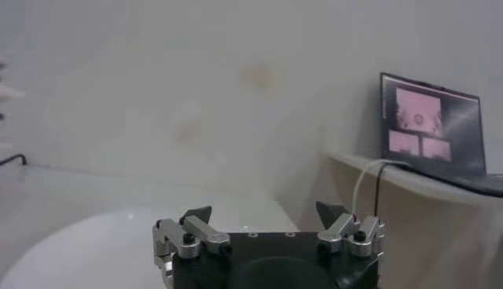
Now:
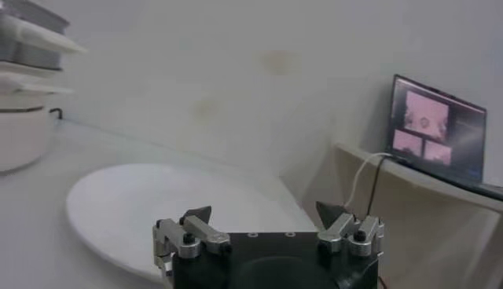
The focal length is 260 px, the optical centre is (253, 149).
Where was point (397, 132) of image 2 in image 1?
[391, 133]
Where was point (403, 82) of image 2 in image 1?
[390, 80]
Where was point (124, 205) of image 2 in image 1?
[87, 273]
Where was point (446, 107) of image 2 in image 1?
[438, 100]
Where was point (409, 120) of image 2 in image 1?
[403, 119]
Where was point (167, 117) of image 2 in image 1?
[143, 148]
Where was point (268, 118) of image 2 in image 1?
[253, 135]
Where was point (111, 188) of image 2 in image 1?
[71, 253]
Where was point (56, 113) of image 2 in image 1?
[19, 159]
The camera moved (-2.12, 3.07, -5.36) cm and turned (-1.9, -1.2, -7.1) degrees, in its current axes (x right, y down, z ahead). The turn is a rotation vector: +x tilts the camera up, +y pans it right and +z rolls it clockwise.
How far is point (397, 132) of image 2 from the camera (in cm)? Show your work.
Same point in image 1: (391, 133)
Lens distortion: small
With the camera's turn undone = (391, 133) rotated by (1.9, 1.2, 7.1) degrees = (400, 142)
Shift in y = 142 - 132 = 10 px
Pixels from centre = 142 - 149 = -7 px
Depth = (focal length * move down - pixels from centre * move ahead) / shift = (260 * 3.07 - (-7) * (-5.36)) / 10 = (798.2 - 37.52) / 10 = 760.68 / 10 = 76.1 cm
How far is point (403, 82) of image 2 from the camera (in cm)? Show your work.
Same point in image 1: (390, 80)
Lens distortion: small
With the camera's turn undone = (390, 80) rotated by (1.9, 1.2, 7.1) degrees = (406, 88)
Shift in y = 88 - 82 = 6 px, too small to triangulate
Depth by eye ≈ 77.9 cm
